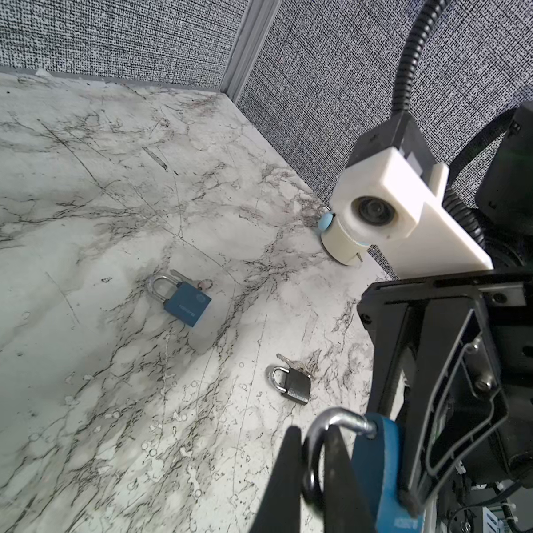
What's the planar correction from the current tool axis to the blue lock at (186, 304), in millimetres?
The alignment correction needed for the blue lock at (186, 304) in the tool frame is 125 millimetres to the left and 78 millimetres down.
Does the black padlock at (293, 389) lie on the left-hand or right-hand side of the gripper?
Looks like left.
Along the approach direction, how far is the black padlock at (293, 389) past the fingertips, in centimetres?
Something like 18.1 centimetres.
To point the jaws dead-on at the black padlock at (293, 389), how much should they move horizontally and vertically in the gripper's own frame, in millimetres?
Move 16 millimetres to the left and 169 millimetres down.
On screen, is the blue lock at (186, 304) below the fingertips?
No.
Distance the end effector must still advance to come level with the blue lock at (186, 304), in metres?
0.203 metres in the pointing direction.
